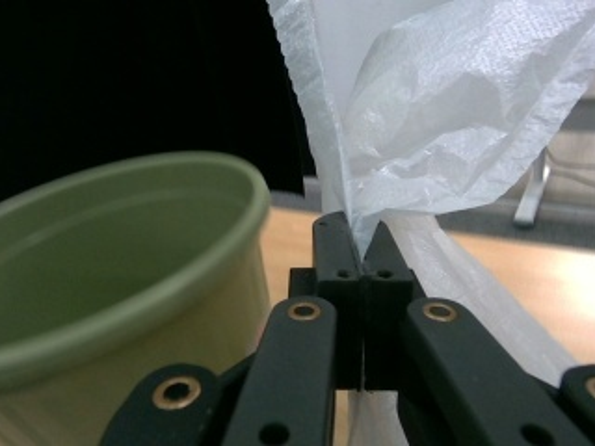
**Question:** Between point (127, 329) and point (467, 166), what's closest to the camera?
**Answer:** Point (467, 166).

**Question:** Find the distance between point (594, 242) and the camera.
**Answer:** 135.7 cm.

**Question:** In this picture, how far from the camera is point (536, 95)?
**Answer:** 13.1 cm.

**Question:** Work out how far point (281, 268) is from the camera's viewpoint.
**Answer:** 51.3 cm.

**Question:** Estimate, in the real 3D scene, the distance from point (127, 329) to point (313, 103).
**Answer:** 11.6 cm.

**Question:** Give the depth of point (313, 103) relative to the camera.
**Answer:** 11.7 cm.

